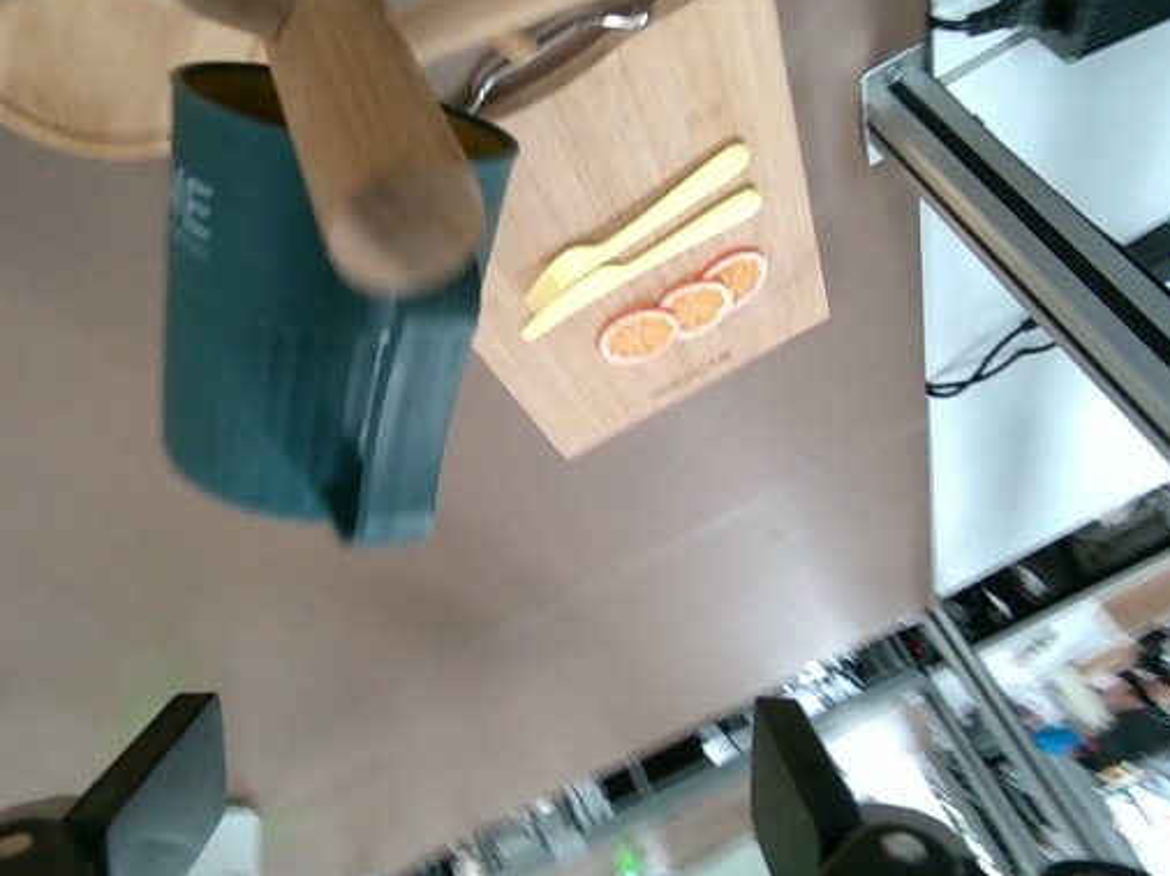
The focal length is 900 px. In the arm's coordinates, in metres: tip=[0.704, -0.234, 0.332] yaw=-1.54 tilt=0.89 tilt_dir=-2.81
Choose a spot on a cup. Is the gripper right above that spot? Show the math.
Cup: pixel (308, 389)
Going straight down, the gripper lands at: (405, 505)
Error right in the image: about -0.012 m
Error up in the image: about 0.018 m
Image right, in the arm's axes = (cos(yaw), sin(yaw)) = (cos(-1.54), sin(-1.54)) = (0.031, -1.000)
Image up, in the arm's axes = (-sin(yaw), cos(yaw)) = (1.000, 0.031)
Move = error right * image right + error up * image up = -0.012 * (0.031, -1.000) + 0.018 * (1.000, 0.031) = (0.018, 0.013) m
Goal = tip + move = (0.704, -0.234) + (0.018, 0.013) = (0.722, -0.221) m
Distance to move = sqrt(0.018^2 + 0.013^2) = 0.022 m
Lined up (within 0.02 m)? 0.022 >= 0.02, so no
